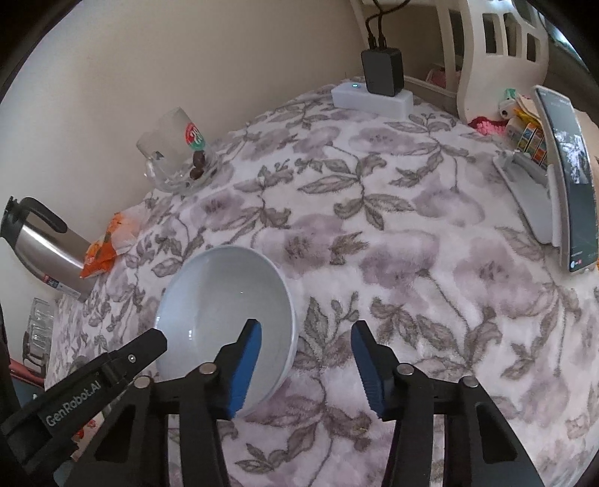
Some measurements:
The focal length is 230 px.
[request] Depth reading at the spot at pixel x=304, y=171? Use centimetres. Reply in plain English.
[reply] The spot at pixel x=304, y=171 is at a depth of 23.6 centimetres.
[request] Depth reading at the spot at pixel x=416, y=159? Use centimetres. Reply in plain English.
[reply] The spot at pixel x=416, y=159 is at a depth of 20.0 centimetres.
[request] Depth reading at the spot at pixel x=316, y=320? Use centimetres. Reply in plain English.
[reply] The spot at pixel x=316, y=320 is at a depth of 16.3 centimetres.
